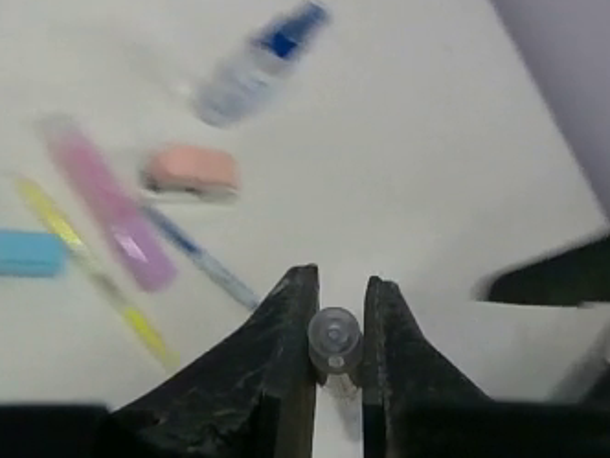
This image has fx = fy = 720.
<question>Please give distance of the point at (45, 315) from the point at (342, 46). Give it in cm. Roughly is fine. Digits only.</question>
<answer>35</answer>
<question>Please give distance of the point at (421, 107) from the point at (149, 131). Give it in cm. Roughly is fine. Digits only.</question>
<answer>28</answer>
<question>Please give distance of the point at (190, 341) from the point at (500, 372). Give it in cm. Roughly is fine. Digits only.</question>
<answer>28</answer>
